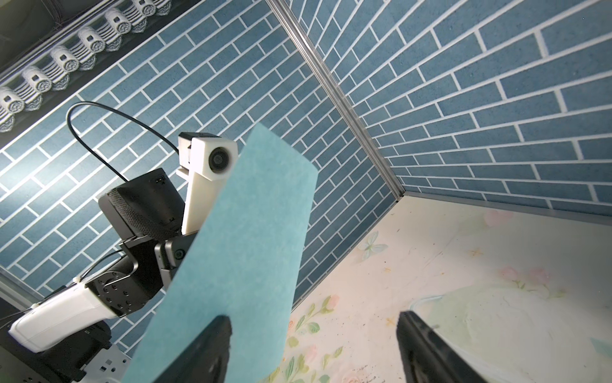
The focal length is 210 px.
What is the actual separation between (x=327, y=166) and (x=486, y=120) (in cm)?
43.9

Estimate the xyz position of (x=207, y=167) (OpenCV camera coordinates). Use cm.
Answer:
(-7.7, -2.2, 16.3)

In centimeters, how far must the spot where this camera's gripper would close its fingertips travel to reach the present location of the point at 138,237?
21.4

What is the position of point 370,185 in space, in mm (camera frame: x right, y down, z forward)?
(231, -44, 809)

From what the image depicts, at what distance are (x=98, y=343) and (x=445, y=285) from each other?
2.026 feet

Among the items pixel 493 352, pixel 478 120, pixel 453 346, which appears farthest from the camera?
pixel 478 120

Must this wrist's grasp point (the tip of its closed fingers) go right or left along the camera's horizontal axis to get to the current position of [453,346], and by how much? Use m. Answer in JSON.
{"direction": "right", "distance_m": 0.231}

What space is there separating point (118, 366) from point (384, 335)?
0.477 meters

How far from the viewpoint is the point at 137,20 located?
54.7 cm

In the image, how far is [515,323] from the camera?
0.316m

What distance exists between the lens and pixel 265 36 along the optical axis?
64.4cm

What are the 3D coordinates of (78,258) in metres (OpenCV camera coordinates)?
(-0.618, 0.149, 0.573)

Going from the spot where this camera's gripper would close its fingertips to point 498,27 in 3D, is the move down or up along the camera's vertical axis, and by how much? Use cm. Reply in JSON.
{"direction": "up", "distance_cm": 27.9}

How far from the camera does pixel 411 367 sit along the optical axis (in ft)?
0.273

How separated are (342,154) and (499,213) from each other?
452 millimetres

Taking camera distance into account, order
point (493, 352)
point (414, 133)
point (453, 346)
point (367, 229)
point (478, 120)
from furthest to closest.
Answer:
point (367, 229), point (414, 133), point (478, 120), point (453, 346), point (493, 352)

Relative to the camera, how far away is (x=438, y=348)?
7.1 centimetres

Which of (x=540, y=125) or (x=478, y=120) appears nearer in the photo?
(x=540, y=125)

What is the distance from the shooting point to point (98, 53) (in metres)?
0.534

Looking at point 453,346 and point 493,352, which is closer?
point 493,352

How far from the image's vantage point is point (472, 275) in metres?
0.408

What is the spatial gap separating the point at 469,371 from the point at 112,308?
13.88 inches

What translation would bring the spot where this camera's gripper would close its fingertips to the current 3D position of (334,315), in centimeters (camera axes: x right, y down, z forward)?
(6.6, 23.0, 46.1)

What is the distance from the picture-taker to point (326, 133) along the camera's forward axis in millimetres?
734

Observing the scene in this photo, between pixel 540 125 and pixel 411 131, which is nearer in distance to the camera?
pixel 540 125

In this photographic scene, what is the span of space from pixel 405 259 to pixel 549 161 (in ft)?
1.037

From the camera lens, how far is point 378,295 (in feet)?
1.682
